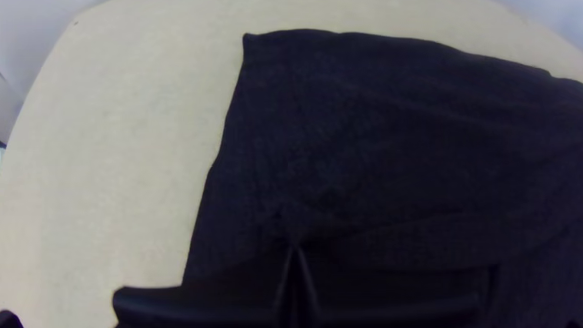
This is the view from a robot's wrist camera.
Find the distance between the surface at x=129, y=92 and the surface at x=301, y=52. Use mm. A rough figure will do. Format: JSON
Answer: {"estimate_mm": 125}
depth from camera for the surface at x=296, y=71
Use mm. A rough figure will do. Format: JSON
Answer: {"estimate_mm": 150}
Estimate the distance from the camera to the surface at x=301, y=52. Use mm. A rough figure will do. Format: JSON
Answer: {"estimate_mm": 155}
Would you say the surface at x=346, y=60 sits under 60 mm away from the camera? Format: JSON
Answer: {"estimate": false}
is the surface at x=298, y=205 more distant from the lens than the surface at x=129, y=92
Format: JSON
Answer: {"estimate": false}
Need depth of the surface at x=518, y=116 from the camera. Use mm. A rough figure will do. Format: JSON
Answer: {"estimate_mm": 133}
